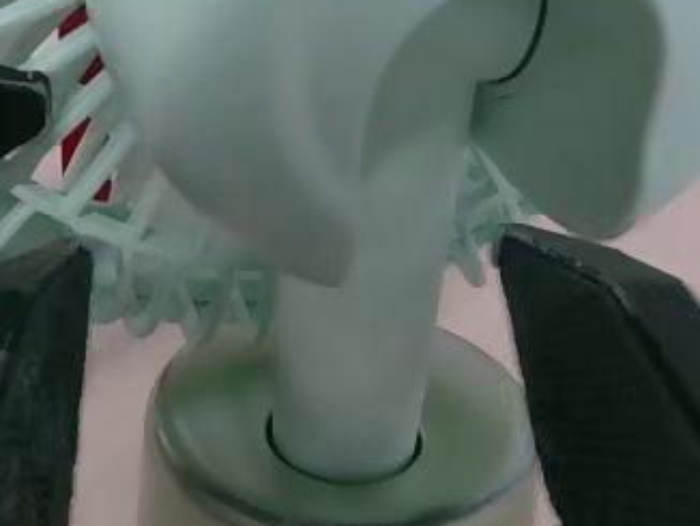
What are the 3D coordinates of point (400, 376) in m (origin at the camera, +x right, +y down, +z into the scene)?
(0.005, 0.013, 0.102)

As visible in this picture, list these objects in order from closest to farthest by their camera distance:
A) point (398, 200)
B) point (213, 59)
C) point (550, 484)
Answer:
point (213, 59)
point (398, 200)
point (550, 484)

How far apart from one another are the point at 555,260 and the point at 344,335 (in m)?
0.023

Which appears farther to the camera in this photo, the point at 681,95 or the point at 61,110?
the point at 61,110

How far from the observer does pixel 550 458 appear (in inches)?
3.88

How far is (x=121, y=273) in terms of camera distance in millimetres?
102

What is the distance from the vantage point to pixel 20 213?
0.295 feet

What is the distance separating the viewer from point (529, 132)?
2.96 inches

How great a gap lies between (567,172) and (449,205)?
1.2 cm

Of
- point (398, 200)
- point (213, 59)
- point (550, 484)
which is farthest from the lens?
point (550, 484)

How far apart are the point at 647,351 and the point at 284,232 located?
32 mm

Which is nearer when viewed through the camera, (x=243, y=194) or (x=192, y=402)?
(x=243, y=194)

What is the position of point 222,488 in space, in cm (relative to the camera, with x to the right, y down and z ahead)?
(-1.6, 2.8, 10.8)

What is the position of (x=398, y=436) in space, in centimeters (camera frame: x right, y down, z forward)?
(0.6, 2.2, 10.9)

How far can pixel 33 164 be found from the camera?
3.48 inches

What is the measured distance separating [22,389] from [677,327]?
0.057 m

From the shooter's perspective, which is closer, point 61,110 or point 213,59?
point 213,59

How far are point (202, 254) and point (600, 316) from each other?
0.046m

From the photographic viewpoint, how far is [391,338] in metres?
0.095

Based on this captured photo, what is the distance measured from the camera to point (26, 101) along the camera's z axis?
0.263ft

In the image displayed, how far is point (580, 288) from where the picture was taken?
84mm

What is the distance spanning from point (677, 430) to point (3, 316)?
60mm

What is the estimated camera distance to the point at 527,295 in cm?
10.3
